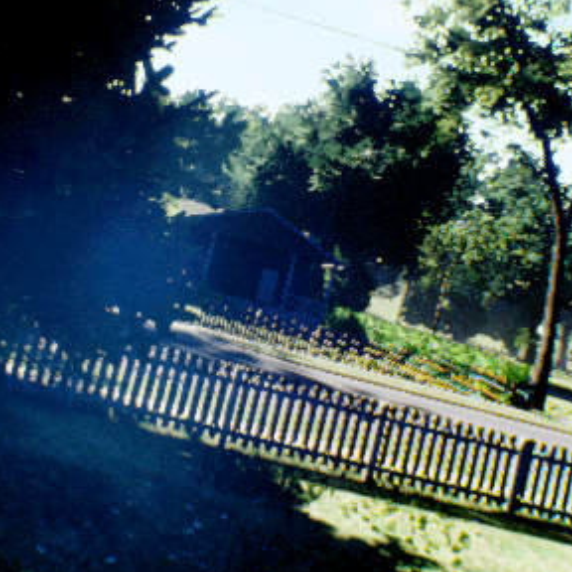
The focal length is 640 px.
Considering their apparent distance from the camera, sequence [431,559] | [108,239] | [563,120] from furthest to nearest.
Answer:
[563,120] → [431,559] → [108,239]

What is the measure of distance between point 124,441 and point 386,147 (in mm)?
44817

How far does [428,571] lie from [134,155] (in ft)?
19.6

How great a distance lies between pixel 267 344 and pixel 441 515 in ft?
53.8

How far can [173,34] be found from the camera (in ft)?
32.7

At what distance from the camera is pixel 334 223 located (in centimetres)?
5502

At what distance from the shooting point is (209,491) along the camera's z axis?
842cm

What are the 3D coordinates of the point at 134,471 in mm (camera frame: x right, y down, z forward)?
(-1977, 2312, 8216)

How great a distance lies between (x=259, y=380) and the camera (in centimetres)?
1072

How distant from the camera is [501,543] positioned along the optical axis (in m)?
10.3

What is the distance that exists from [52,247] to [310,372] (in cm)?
1465

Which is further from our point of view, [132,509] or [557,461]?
[557,461]

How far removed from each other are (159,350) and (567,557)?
21.8 ft

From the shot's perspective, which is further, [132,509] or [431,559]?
[431,559]

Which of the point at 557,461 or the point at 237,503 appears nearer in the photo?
the point at 237,503

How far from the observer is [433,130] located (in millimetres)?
51809

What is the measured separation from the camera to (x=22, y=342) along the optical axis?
9670mm

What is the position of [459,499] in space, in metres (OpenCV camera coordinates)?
(2.75, 3.45, 11.82)

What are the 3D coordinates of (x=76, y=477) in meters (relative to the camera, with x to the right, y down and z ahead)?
(-2.43, 2.16, 7.30)

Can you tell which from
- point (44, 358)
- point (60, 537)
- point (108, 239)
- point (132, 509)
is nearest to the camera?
point (60, 537)

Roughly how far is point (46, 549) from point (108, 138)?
4.45 metres

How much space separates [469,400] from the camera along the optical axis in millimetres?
27595

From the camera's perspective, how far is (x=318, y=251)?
3923 cm
